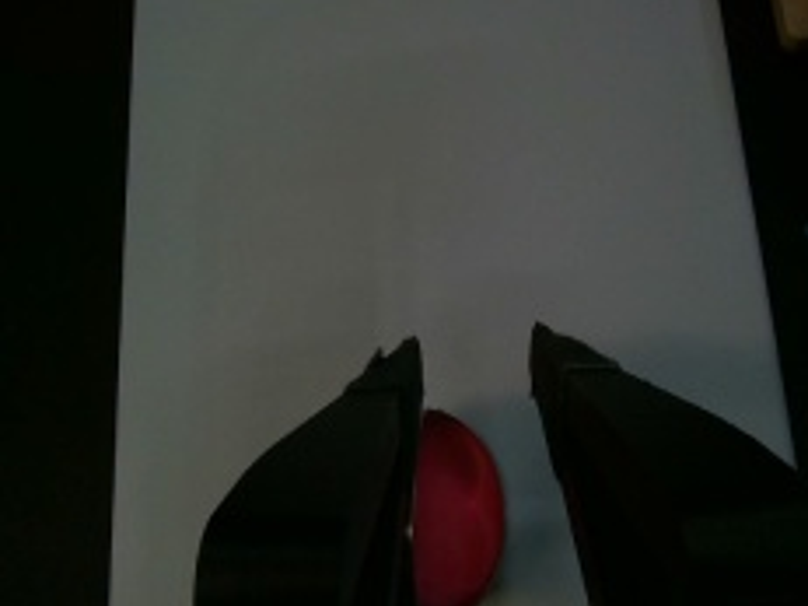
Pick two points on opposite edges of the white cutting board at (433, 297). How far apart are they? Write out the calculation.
Real size: about 27.5 cm
Endpoints: (124, 297), (767, 297)
Size in pixels = 767 - 124 = 643 px
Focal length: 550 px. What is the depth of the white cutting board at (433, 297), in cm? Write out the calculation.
Distance from the camera = focal length * real size / size in pixels = 550 * 27.5 / 643 = 23.5 cm
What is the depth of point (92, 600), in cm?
22.8
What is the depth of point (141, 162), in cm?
25.8
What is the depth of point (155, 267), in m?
0.248
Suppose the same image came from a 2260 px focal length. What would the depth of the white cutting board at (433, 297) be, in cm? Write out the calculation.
Distance from the camera = focal length * real size / size in pixels = 2260 * 27.5 / 643 = 96.7 cm
